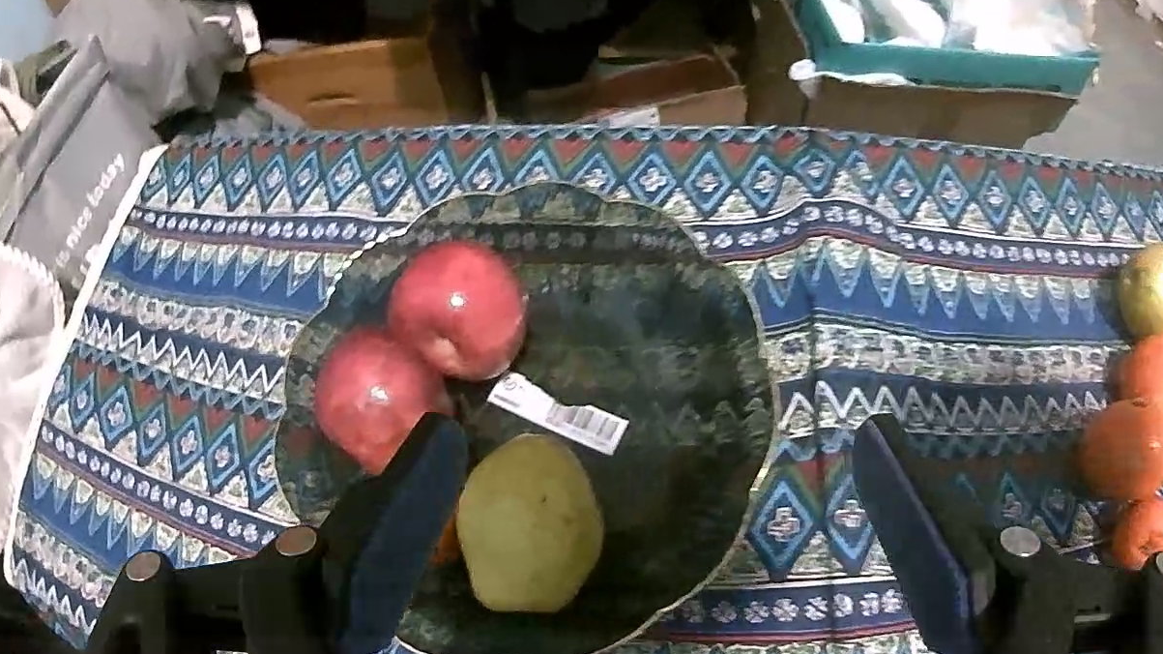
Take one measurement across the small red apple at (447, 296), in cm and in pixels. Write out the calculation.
Physical size: about 7.0 cm
Edge pixels: (407, 265), (519, 352)
Size in pixels = sqrt((519 - 407)^2 + (352 - 265)^2) = 142 px
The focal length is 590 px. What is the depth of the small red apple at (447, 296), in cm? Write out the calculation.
Distance from the camera = focal length * physical size / size in pixels = 590 * 7.0 / 142 = 29.1 cm
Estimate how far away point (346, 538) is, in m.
0.070
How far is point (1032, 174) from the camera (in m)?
0.366
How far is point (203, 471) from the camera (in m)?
0.267
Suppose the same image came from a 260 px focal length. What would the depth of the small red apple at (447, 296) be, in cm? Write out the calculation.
Distance from the camera = focal length * physical size / size in pixels = 260 * 7.0 / 142 = 12.8 cm
